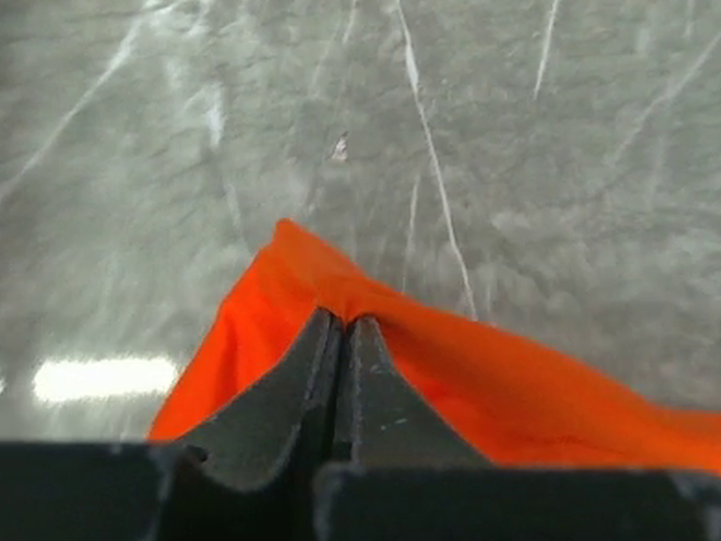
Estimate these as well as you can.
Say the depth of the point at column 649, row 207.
Estimated at 0.370 m.

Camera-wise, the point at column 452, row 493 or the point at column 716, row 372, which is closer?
The point at column 452, row 493, it seems.

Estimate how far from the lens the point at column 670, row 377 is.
The depth is 0.360 m.

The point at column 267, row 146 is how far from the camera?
It's about 0.338 m away.

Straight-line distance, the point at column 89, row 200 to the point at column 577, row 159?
Best guess: 0.237 m.

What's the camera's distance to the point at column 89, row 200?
The point at column 89, row 200 sits about 0.320 m away.

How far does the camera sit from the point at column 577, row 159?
That's 0.366 m.

